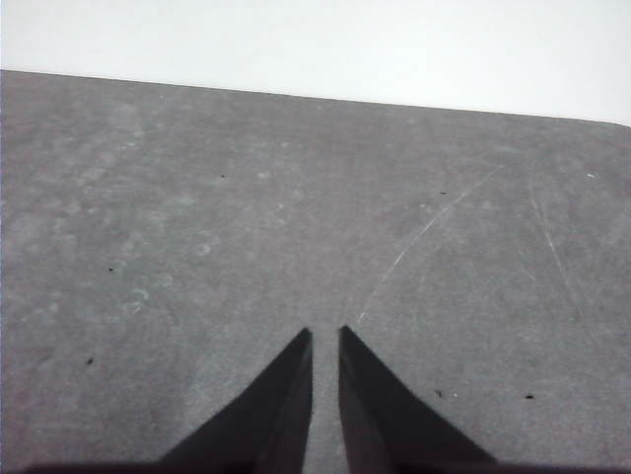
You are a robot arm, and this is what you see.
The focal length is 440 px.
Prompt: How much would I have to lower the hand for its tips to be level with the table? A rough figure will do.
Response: 116 mm.

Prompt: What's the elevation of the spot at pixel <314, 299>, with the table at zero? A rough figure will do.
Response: 0 mm.

